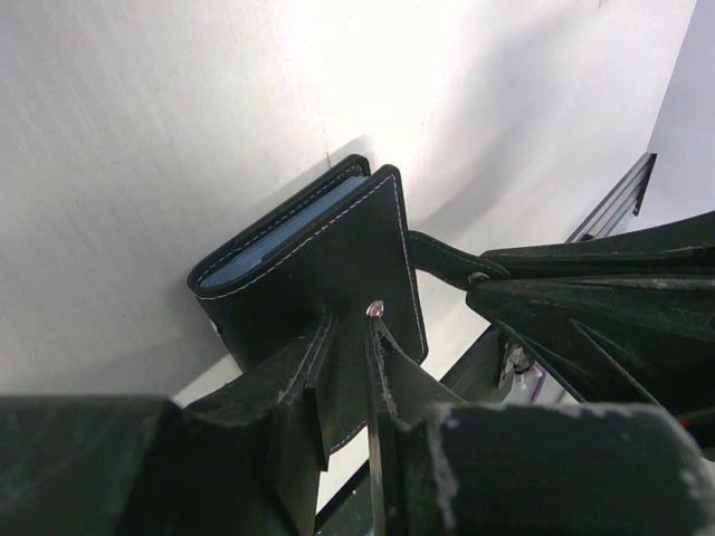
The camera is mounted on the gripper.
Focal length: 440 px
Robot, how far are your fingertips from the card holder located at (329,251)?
The card holder located at (329,251) is 1.0 in away.
